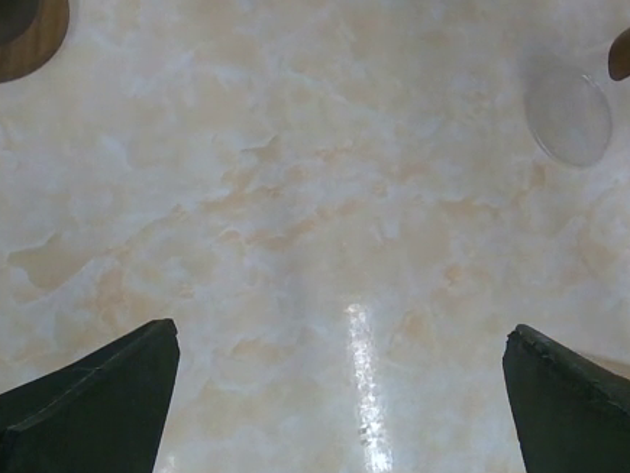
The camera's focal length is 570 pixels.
What's the length of the vector from the spot at pixel 384,443 to the spot at pixel 533,107 (cm)?
Answer:
28.2
How far from the camera would you say the spot at pixel 516,321 is (cm)?
Answer:
40.8
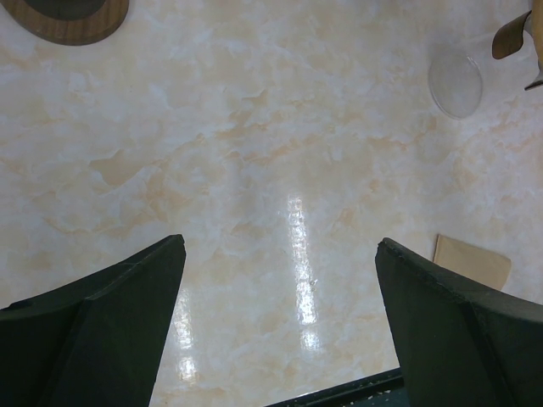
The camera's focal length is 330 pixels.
What's the length of the vector from the spot at pixel 135,251 to the spot at pixel 51,83 (cm)?
Answer:
15.7
How far from the camera would you say the spot at pixel 327,15 is (cm)?
Answer:
35.5
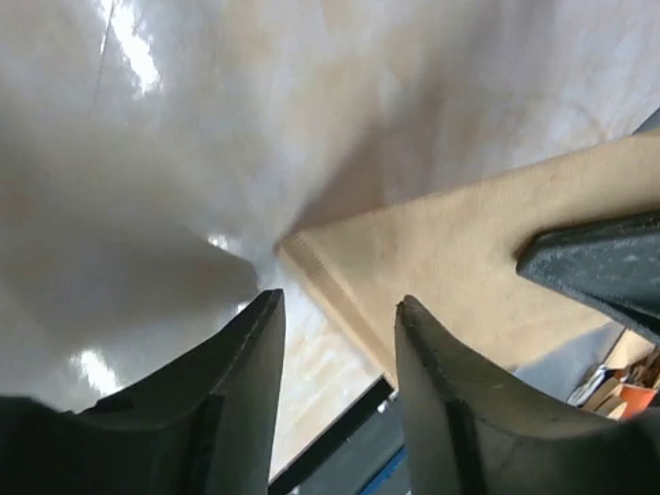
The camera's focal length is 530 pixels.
What's the length of the vector from the spot at pixel 283,154 to the spot at pixel 236,155 (cm)?
Answer:
1.4
How far from the camera would you say the spot at pixel 212,405 is (cm)?
Answer:
7.4
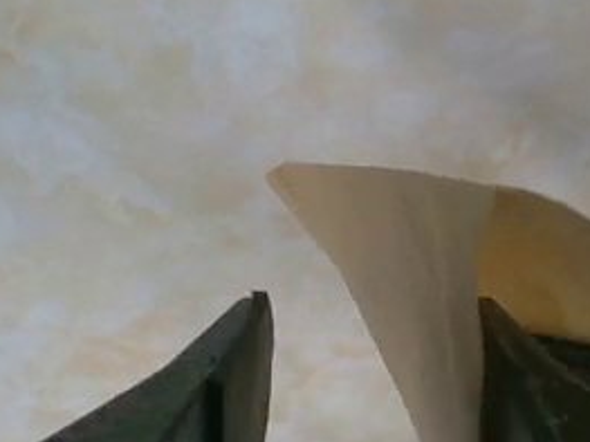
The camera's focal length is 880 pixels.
What's the length of the vector from the spot at pixel 528,391 to the spot at pixel 137,146 (cm)?
Answer:
20.5
How far from the camera would you say the spot at pixel 137,146 is (cm)?
Answer:
28.6
